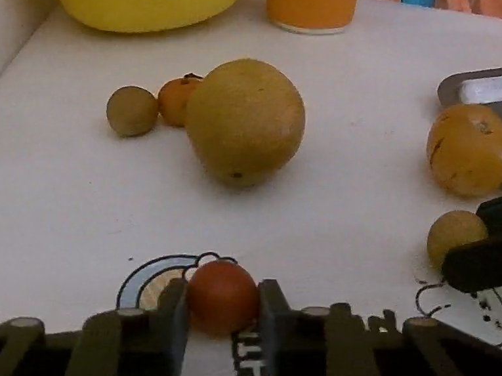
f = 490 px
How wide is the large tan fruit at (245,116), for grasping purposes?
approximately 5.5 cm
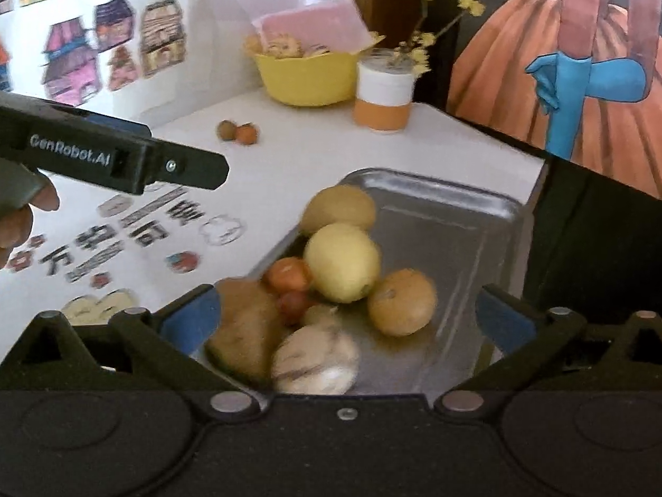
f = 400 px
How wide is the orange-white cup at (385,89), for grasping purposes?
approximately 7.8 cm
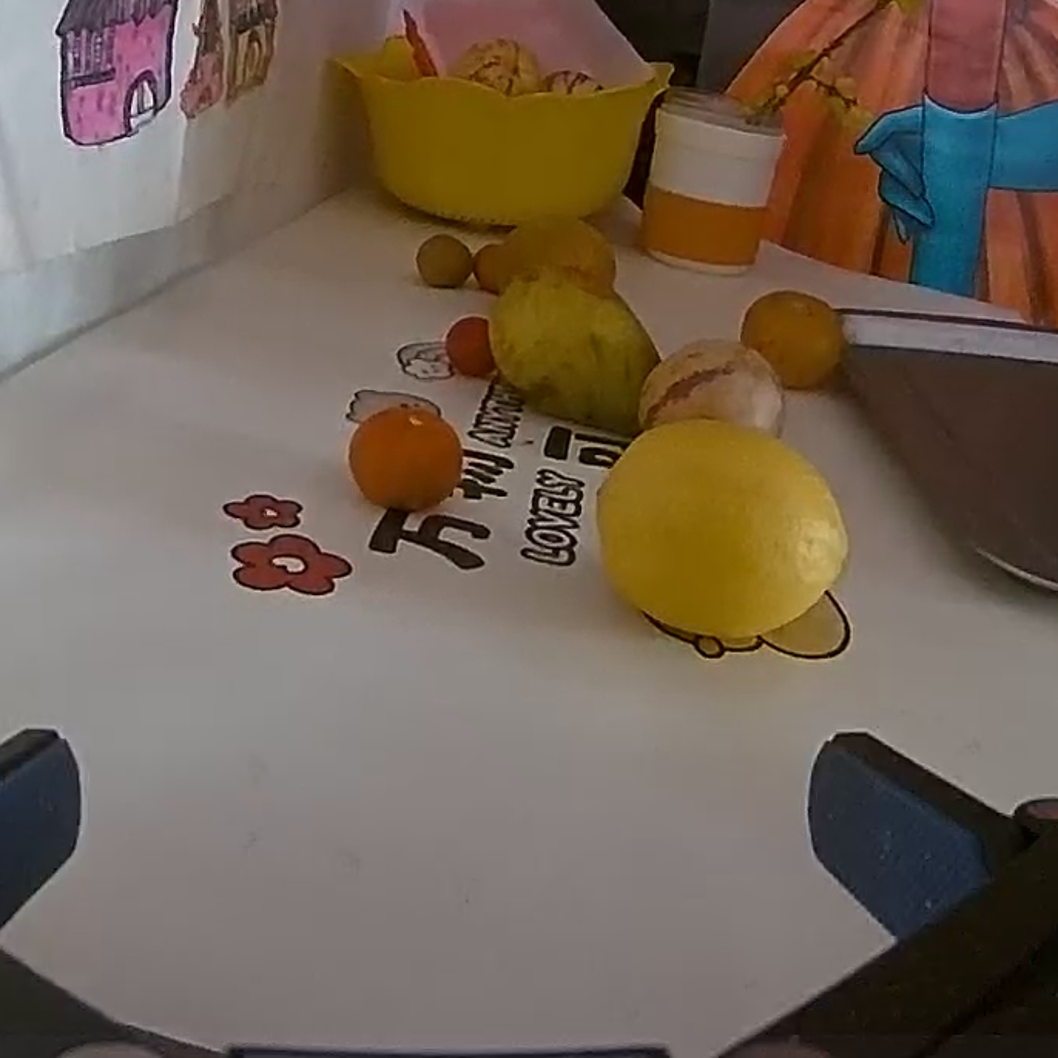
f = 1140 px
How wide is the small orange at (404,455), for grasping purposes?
approximately 3.3 cm
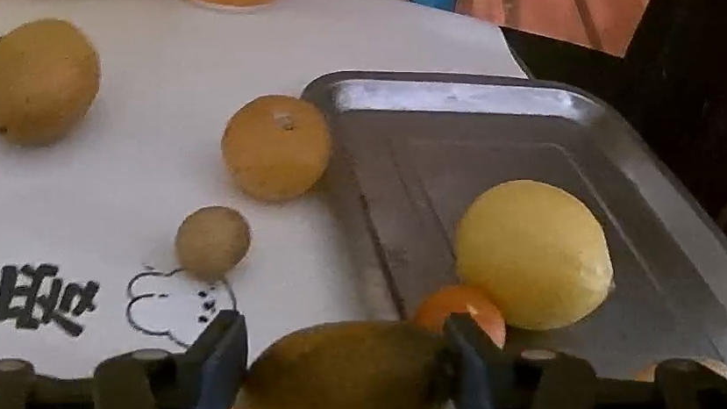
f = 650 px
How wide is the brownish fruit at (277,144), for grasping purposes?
approximately 4.7 cm
